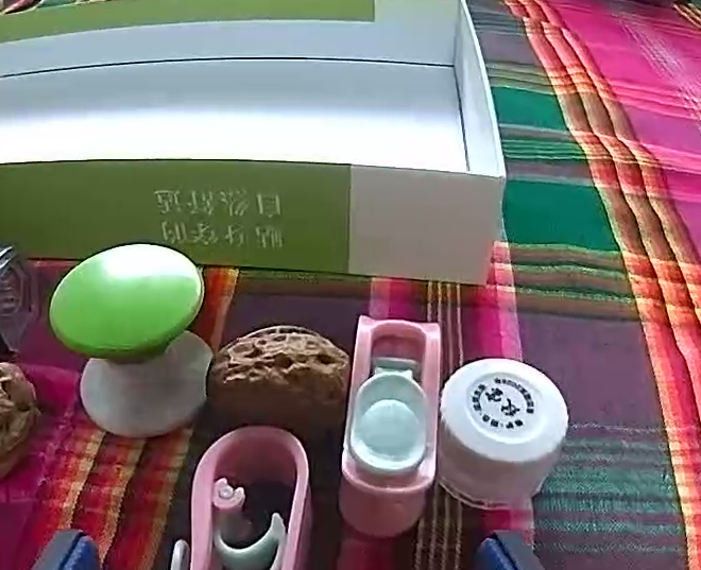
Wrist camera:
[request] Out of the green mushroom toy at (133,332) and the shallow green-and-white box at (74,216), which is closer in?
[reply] Pretty sure it's the green mushroom toy.
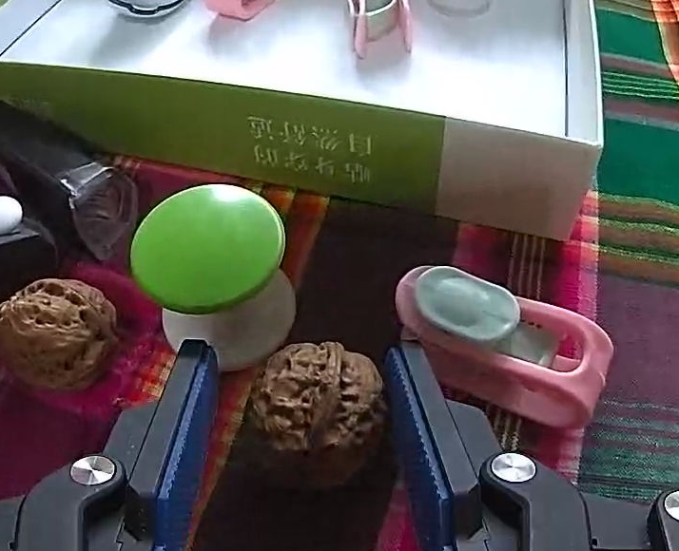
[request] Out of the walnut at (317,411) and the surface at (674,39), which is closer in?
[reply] Pretty sure it's the walnut at (317,411).
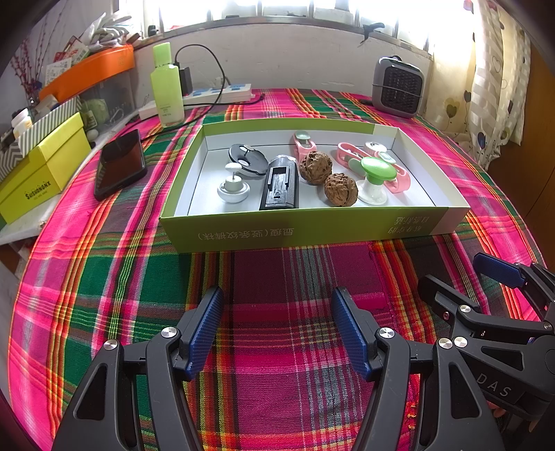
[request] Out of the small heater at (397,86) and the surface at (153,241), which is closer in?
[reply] Pretty sure it's the surface at (153,241).
